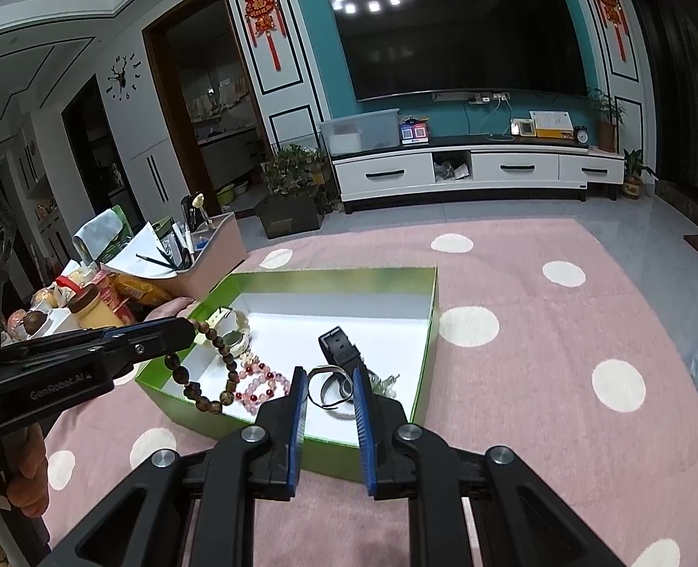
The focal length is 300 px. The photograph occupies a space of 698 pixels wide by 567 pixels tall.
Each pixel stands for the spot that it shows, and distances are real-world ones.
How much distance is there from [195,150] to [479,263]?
281.8 centimetres

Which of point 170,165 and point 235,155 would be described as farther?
point 235,155

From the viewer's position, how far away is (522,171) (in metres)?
1.551

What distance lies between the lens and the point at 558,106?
145.9 cm

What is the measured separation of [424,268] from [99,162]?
441.8 centimetres

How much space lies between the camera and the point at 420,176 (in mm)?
1724

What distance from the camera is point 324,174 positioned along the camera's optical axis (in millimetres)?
1959

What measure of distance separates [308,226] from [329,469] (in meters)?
1.750

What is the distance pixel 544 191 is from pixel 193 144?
288.0 cm

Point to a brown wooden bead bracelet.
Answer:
(211, 372)

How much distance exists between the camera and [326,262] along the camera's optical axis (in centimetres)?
52.6

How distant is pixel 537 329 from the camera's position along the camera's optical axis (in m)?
0.294

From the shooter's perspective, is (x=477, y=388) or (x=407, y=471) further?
(x=477, y=388)

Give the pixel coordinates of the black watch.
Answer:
(339, 348)

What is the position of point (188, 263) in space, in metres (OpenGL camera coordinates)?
(-0.287, 0.038, -0.491)

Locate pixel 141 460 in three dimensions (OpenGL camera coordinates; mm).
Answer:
(-228, -195, -236)

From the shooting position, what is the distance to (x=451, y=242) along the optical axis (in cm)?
48.8

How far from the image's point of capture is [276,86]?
70.44 inches

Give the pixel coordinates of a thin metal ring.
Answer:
[329, 386]

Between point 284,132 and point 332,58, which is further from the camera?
point 284,132
